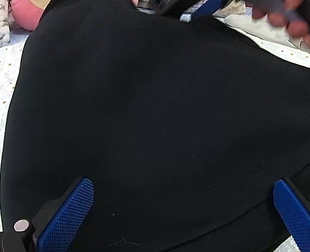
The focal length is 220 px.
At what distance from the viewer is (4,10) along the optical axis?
42.5cm

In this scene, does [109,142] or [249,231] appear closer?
[249,231]

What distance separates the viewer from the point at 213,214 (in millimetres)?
91

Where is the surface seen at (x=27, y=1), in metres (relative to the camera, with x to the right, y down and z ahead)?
(-0.323, -0.294, 0.419)

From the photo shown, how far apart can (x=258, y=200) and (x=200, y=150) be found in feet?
0.127

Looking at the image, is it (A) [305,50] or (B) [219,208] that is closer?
(B) [219,208]

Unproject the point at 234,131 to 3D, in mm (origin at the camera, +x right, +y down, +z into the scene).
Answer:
(41, 3, 112)

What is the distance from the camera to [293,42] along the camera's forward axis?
363 mm

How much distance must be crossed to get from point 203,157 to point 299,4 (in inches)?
5.49

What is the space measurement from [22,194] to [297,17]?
22.7 centimetres

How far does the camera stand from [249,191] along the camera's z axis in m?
0.097

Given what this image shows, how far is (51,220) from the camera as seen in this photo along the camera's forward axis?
7.2 cm

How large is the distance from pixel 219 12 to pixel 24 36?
1.904 feet

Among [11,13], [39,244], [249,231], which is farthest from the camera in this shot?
[11,13]

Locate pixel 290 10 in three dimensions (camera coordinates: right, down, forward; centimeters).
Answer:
(10.6, -9.3, 13.6)

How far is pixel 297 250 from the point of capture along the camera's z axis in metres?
0.095

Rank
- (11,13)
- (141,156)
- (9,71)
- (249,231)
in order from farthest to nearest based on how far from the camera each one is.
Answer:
(11,13), (9,71), (141,156), (249,231)

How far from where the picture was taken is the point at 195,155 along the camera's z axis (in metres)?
0.107

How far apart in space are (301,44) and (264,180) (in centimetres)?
37.4

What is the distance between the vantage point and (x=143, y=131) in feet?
0.378

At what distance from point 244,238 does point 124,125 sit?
82mm

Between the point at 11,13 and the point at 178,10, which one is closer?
the point at 178,10

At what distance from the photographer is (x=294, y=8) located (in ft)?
0.435
